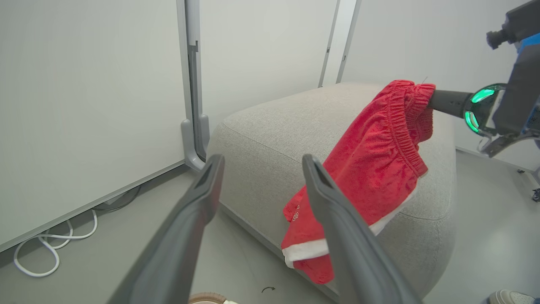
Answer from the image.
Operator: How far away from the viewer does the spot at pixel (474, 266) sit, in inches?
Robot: That's 23.7 in.
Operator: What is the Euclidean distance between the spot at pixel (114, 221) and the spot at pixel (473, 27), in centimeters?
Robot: Around 159.0 cm.
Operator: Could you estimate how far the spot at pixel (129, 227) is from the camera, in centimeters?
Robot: Estimated at 61.2 cm.
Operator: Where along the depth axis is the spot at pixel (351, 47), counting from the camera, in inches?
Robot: Estimated at 49.4 in.
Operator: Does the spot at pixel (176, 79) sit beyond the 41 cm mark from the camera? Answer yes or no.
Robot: Yes.
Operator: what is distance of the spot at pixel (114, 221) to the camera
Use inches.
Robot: It's 24.7 in away.
